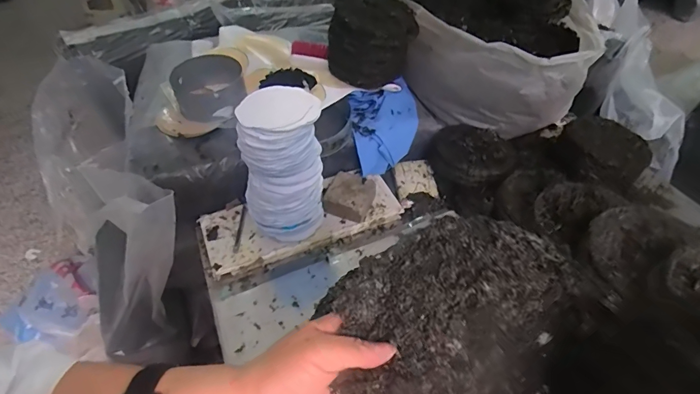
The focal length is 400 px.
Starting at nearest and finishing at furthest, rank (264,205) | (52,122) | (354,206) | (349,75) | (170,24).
(264,205) → (354,206) → (349,75) → (52,122) → (170,24)

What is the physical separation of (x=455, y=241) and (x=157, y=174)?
2.698ft

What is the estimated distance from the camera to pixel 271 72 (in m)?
1.031

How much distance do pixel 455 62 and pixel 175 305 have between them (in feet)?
3.033

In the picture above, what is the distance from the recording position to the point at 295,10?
1.438 metres

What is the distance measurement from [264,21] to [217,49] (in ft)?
1.102

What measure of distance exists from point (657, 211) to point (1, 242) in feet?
7.962

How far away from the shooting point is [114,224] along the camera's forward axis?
89.0cm

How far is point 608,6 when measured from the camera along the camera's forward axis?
2286 millimetres

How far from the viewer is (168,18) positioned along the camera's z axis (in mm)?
1511

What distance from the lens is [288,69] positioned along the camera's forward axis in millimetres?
1036

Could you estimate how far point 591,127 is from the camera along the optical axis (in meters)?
0.996

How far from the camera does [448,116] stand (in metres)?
1.094

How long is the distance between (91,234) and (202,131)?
1.129ft

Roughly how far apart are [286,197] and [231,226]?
214 mm

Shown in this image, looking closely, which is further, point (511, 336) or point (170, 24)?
point (170, 24)

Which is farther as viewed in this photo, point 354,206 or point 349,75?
point 349,75

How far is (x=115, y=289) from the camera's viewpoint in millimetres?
947

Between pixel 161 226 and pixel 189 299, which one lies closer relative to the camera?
pixel 161 226

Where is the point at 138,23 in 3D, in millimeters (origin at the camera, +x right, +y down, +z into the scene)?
(-793, -652, 1514)

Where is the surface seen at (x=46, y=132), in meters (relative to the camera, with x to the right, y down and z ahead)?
(-0.818, -0.173, 1.088)

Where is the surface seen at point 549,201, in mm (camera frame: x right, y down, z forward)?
(373, 8, 753)

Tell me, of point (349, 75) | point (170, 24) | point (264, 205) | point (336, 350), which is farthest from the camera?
point (170, 24)
